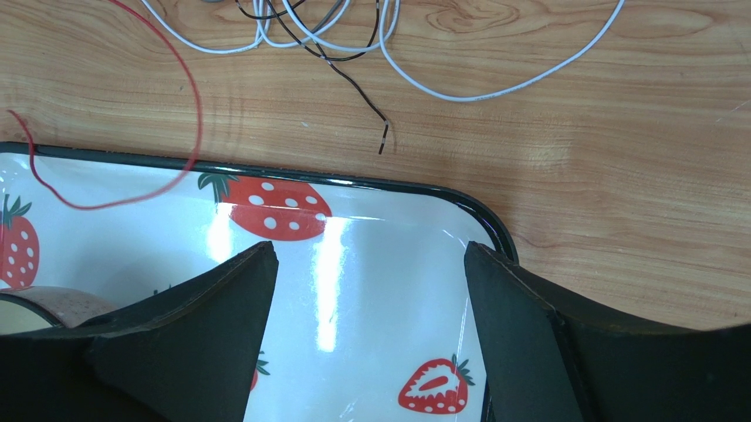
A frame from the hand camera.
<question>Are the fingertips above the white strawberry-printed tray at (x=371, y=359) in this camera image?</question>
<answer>Yes.</answer>
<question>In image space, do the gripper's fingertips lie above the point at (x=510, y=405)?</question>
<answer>Yes.</answer>
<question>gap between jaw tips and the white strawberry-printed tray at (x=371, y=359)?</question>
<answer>4 in.</answer>
